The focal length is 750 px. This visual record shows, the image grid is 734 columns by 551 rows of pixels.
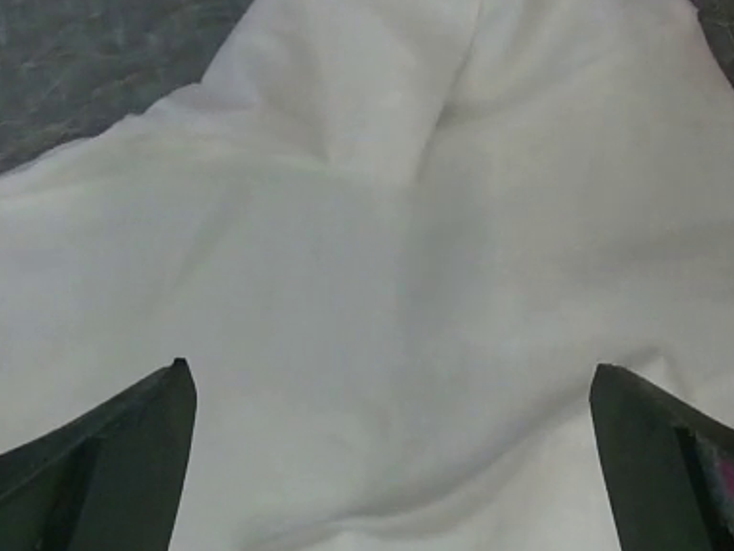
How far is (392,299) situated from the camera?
287 millimetres

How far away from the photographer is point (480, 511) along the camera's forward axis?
0.920ft

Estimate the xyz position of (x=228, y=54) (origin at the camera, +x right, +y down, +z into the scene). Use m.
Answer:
(-0.054, -0.086, 0.294)

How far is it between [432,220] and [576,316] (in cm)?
6.6

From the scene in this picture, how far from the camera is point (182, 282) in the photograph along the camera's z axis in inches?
11.50

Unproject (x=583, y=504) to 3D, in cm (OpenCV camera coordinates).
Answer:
(8.2, 8.6, 27.7)

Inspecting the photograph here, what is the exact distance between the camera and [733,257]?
0.914 feet

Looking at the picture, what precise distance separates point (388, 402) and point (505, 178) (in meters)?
0.097

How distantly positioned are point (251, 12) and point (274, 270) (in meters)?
0.101

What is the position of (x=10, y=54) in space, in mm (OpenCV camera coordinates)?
(-141, -87, 301)

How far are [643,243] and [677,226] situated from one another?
1.5 cm

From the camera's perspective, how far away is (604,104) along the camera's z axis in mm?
284

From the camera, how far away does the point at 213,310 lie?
29.1 cm

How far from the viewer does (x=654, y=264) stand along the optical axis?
28.1 centimetres

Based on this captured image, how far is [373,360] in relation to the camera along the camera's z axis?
28.6 cm

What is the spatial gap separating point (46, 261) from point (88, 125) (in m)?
0.056

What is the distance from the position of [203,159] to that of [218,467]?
0.118 metres

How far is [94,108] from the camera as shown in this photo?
298 mm
